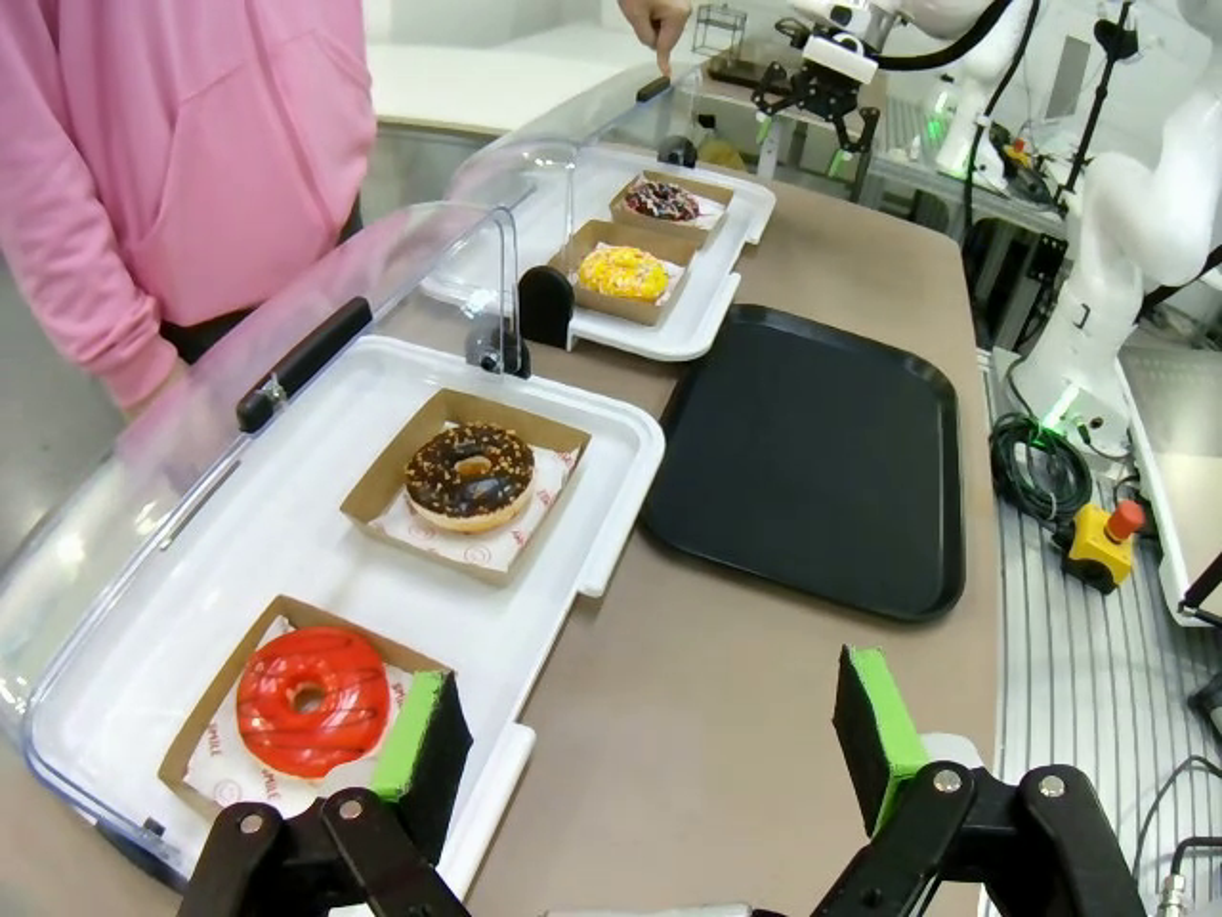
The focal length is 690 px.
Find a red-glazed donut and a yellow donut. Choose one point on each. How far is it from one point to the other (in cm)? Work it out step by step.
Red-glazed donut: at (312, 688), depth ≈ 35.6 cm
Yellow donut: at (621, 272), depth ≈ 68.5 cm
Gap across the image ≈ 37.2 cm
Depth gap = 68.5 − 35.6 = 32.9 cm
Total distance = √(gap across the image² + depth gap²) = √(37.2² + 32.9²) = 49.7 cm
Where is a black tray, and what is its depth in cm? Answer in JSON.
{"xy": [808, 476], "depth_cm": 55.8}
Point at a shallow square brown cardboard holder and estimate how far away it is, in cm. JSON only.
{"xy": [367, 501], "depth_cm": 46.5}
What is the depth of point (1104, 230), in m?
0.68
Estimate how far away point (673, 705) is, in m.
0.41
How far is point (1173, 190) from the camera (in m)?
0.55
